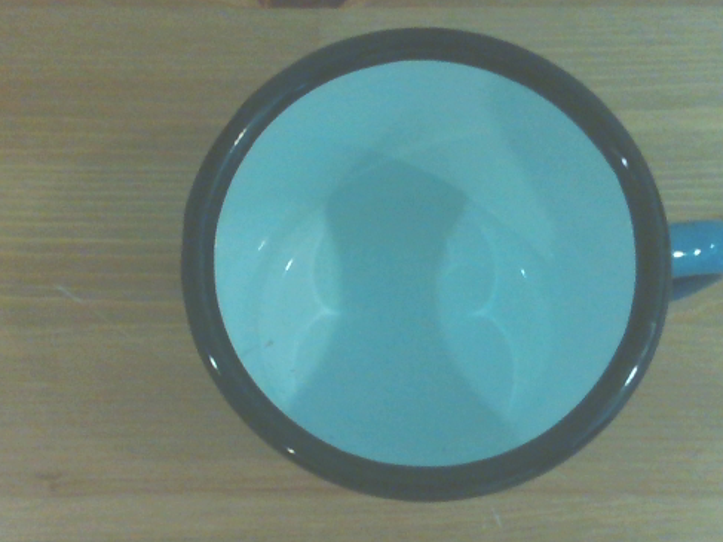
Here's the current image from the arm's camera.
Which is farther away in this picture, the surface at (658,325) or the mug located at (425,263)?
The mug located at (425,263).
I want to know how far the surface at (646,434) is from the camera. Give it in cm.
I'd say 23.7 cm.
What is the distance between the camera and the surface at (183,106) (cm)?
Estimated at 25.7 cm.
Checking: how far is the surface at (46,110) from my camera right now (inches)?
10.1 in from the camera.
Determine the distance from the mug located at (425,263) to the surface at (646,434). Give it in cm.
I get 7.4 cm.
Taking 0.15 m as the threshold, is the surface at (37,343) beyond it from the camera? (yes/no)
Yes
